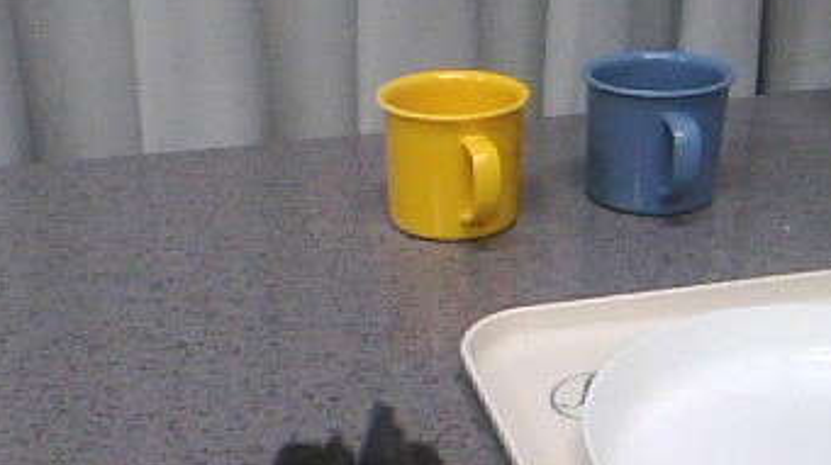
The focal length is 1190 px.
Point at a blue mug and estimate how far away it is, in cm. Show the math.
Position in the image: (656, 103)
Edge pixels: (588, 132), (720, 132)
Size in the image = 720 - 588 = 132 px
Real size ≈ 6.5 cm
Depth = focal length * real size / size in the image = 1190 * 6.5 / 132 = 58.6 cm
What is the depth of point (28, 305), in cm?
54.5
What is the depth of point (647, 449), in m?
0.415
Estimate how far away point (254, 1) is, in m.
0.714
